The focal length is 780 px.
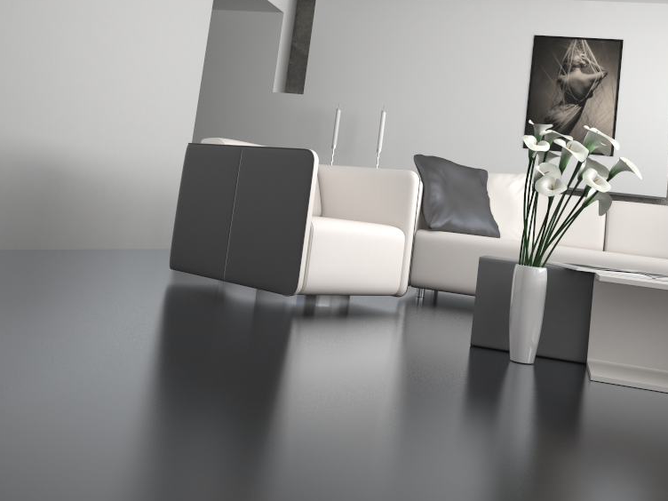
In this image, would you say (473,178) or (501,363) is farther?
(473,178)

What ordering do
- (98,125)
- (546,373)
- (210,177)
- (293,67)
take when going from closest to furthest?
(546,373), (210,177), (98,125), (293,67)

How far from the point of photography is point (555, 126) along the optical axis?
257 inches

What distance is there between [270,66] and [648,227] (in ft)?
13.2

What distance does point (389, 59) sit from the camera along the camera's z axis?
275 inches

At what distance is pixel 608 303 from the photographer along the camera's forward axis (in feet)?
8.77

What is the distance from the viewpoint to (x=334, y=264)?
11.2 feet

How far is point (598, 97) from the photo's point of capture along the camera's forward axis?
21.1ft

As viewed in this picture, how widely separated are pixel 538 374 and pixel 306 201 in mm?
1245

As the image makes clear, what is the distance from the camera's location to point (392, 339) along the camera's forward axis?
277 centimetres

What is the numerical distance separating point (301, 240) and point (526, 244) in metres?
1.03

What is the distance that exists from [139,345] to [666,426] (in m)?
1.33

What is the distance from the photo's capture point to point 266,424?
1.53 metres

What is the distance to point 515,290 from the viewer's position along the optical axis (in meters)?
2.59

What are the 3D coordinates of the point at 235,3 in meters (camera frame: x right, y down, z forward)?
(-0.94, -2.32, 7.20)

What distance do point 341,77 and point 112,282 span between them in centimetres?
420

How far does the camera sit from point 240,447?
1371 millimetres

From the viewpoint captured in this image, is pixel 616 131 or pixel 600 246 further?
pixel 616 131

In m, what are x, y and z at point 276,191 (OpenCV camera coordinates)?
(-0.24, -0.25, 3.36)

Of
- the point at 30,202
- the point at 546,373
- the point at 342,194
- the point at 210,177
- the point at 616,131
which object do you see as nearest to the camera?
the point at 546,373

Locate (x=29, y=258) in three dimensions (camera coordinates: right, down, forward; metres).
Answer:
(-1.52, 0.03, 4.05)

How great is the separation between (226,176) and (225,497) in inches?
101

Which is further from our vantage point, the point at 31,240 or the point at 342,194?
the point at 31,240
